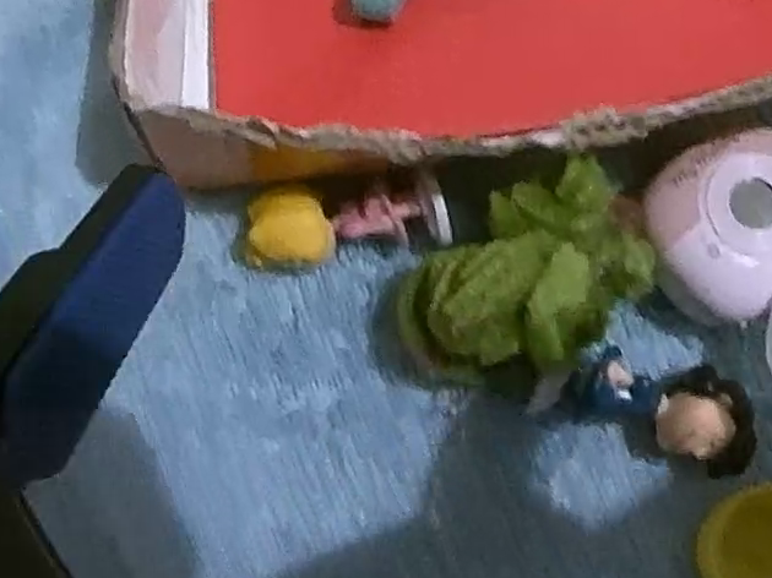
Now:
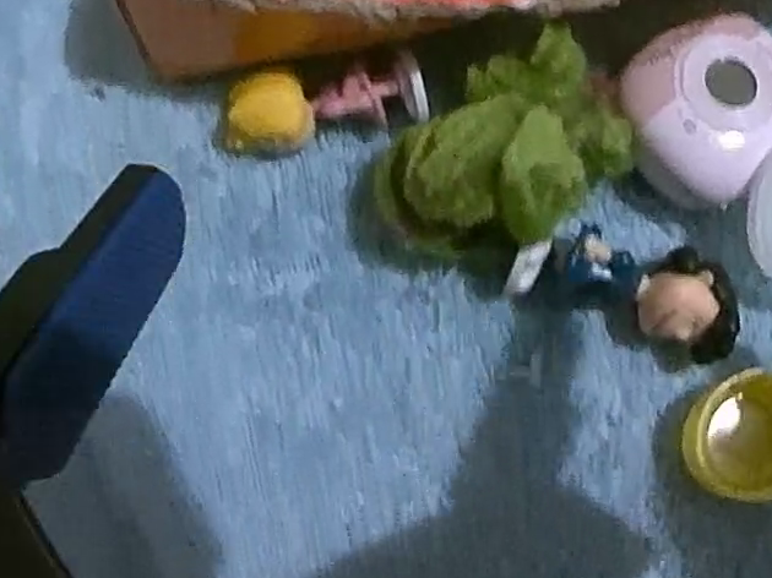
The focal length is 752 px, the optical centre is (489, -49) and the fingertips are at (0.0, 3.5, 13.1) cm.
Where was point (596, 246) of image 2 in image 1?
[618, 371]
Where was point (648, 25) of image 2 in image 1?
[673, 141]
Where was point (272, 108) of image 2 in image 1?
[292, 232]
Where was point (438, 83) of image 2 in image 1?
[459, 202]
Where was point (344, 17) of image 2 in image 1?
[367, 154]
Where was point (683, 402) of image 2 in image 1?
[698, 514]
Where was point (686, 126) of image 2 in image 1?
[710, 250]
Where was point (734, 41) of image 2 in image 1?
[759, 159]
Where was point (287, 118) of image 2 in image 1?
[308, 243]
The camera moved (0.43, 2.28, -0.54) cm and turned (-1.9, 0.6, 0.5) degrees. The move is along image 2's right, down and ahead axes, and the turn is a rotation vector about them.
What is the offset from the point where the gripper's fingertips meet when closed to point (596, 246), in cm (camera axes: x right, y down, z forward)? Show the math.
Same point in image 1: (618, 371)
Lens distortion: too large to triangulate
Depth: about 15.1 cm
Right of the camera: about 2.3 cm
Down from the camera: about 6.3 cm
From the fingertips = (right, down, depth) - fingertips = (2.3, 6.3, 15.1) - (0.0, 3.5, 13.1) = (2.3, 2.8, 2.0) cm
Would the fingertips close on that exact spot? no
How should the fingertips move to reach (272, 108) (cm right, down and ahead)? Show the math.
Same point in image 1: (292, 232)
Lens distortion: too large to triangulate
Depth: about 16.5 cm
Right of the camera: about -5.0 cm
Down from the camera: about 3.6 cm
From the fingertips = (right, down, depth) - fingertips = (-5.0, 3.6, 16.5) - (0.0, 3.5, 13.1) = (-5.0, 0.1, 3.4) cm
Would the fingertips close on that exact spot? no
